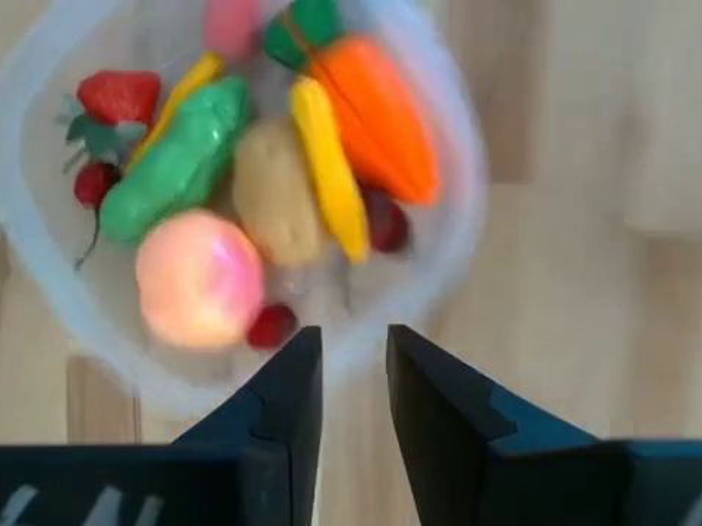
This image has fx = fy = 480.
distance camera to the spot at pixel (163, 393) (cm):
23.0
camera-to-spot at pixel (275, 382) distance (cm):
7.5
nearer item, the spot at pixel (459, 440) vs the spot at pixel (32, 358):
spot at pixel (459, 440)
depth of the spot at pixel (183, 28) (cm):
21.0
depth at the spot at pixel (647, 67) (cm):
20.3
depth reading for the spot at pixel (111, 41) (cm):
21.2
